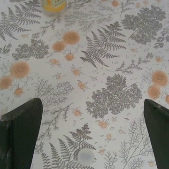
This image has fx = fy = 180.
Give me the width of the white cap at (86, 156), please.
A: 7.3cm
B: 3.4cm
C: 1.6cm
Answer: B
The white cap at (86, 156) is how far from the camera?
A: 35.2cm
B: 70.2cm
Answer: A
